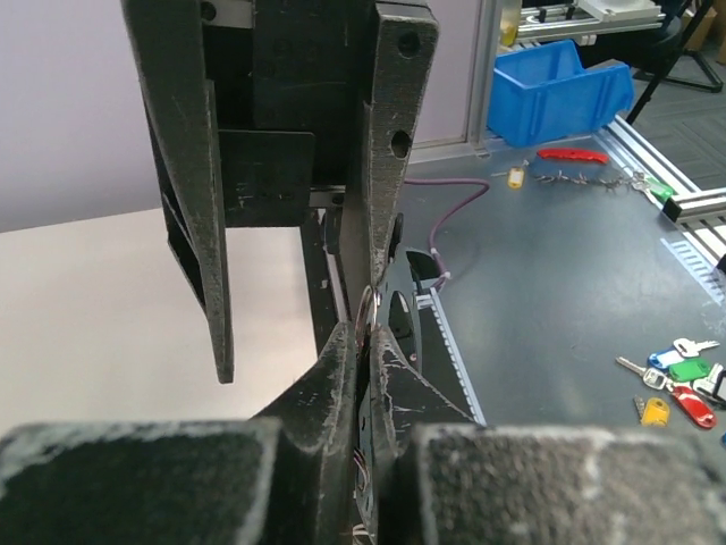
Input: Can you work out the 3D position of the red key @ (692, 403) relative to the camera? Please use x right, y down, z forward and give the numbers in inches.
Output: [13.3, 5.3, 19.9]
